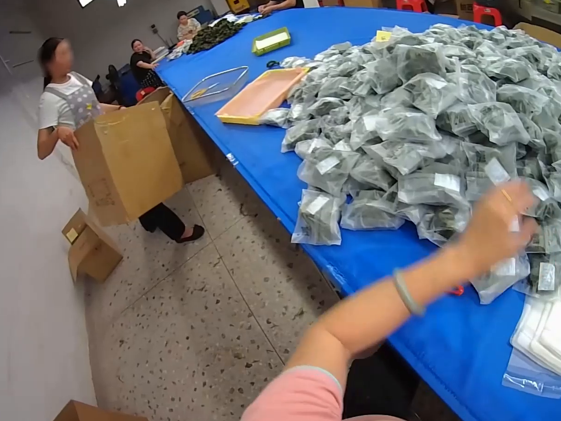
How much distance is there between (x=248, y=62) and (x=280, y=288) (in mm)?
1335

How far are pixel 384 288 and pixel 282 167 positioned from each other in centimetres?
53.9

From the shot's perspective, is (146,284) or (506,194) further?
(146,284)

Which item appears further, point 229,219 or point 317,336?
point 229,219

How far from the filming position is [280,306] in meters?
1.366

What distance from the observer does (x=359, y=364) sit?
21.91 inches

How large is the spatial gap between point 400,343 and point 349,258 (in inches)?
7.75

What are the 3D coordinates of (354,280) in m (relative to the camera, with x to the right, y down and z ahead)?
(0.138, 0.131, 0.507)

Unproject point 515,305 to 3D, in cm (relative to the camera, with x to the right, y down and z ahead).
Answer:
(40.2, 16.9, 34.3)

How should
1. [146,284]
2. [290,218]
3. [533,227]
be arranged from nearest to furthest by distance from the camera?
[533,227]
[290,218]
[146,284]

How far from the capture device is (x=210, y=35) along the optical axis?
257.3cm

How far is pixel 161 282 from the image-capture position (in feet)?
5.951

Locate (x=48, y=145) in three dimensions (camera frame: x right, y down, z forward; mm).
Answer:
(-1180, -313, 1046)

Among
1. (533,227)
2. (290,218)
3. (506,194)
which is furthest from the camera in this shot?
(290,218)

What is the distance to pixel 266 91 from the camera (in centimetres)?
110.1

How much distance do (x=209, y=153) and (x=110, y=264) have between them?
1236 millimetres

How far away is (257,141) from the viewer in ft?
3.200

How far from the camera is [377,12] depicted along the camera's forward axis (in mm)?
1605

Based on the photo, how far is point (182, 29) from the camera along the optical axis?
443.8 cm

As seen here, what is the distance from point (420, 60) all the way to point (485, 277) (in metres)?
0.462

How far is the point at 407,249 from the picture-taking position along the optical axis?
49.8 centimetres

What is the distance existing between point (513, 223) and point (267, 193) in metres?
0.586
